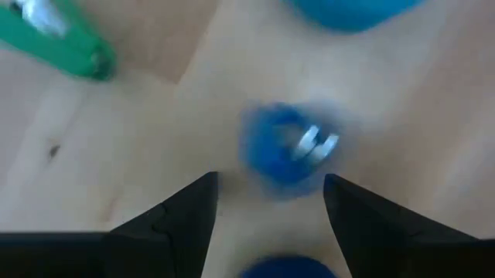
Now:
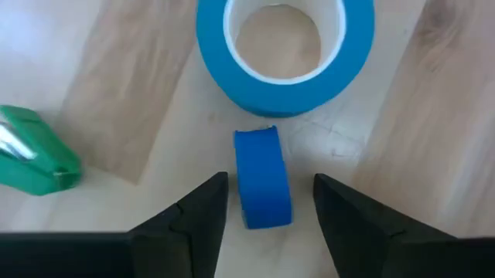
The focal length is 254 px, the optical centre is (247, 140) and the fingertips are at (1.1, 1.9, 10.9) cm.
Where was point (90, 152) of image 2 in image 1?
[125, 46]
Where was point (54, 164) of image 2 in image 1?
[91, 40]
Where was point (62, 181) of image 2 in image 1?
[98, 65]
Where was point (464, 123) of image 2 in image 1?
out of view
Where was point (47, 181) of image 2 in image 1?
[83, 60]
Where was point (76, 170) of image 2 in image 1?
[112, 57]
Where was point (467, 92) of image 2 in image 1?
out of view
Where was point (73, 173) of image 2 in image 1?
[110, 59]
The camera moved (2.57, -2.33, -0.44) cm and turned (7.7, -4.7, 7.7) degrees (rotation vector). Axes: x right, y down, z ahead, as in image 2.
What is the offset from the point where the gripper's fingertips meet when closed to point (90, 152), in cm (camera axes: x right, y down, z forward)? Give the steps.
In image 1: (125, 46)
Lens distortion: small
Without the rotation = (125, 46) rotated by (-7.7, 4.7, -7.7) degrees = (145, 100)
Parallax in x = 145 − 90 = 55 px
Pixels from centre = 145 − 247 = -102 px
Depth = (focal length × move right − pixels from centre × move ahead) / parallax = (254 × 2.57 − (-102) × (-0.44)) / 55 = (652.78 − 44.88) / 55 = 607.9 / 55 = 11.1 cm
Right of the camera = (x − centre x) × depth / focal length = (90 − 247) × 11.1 / 254 = -6.9 cm
Down from the camera = (y − centre y) × depth / focal length = (152 − 140) × 11.1 / 254 = 0.5 cm
From the fingertips = (right, down, depth) − fingertips = (-6.9, 0.5, 11.1) − (1.1, 1.9, 10.9) = (-8.0, -1.4, 0.2) cm
Between the fingers? no
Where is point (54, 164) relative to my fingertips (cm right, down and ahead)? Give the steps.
In image 1: (91, 40)
Lens distortion: small
Without the rotation = (91, 40) rotated by (-7.7, 4.7, -7.7) degrees = (115, 99)
Parallax in y = 99 − 164 = -65 px
Pixels from centre = 99 − 140 = -41 px
Depth = (focal length × move down − pixels from centre × move ahead) / parallax = (254 × (-2.33) − (-41) × (-0.44)) / (-65) = (-591.82 − 18.04) / (-65) = -609.86 / (-65) = 9.4 cm
Right of the camera = (x − centre x) × depth / focal length = (54 − 247) × 9.4 / 254 = -7.1 cm
Down from the camera = (y − centre y) × depth / focal length = (164 − 140) × 9.4 / 254 = 0.9 cm
From the fingertips = (right, down, depth) − fingertips = (-7.1, 0.9, 9.4) − (1.1, 1.9, 10.9) = (-8.2, -1.0, -1.5) cm
Between the fingers? no
